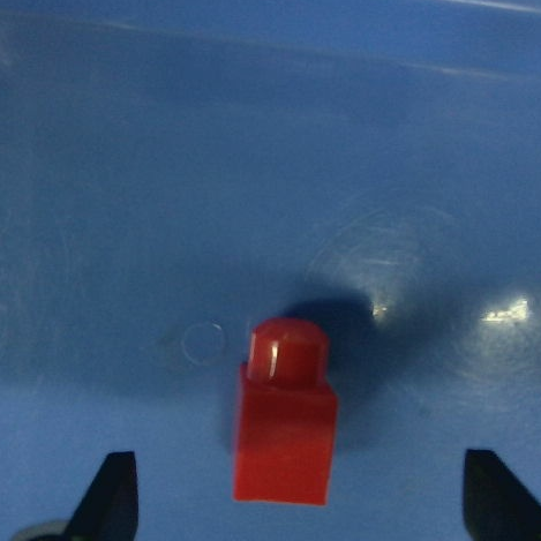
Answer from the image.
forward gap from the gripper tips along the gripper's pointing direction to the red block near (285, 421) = 1 cm.
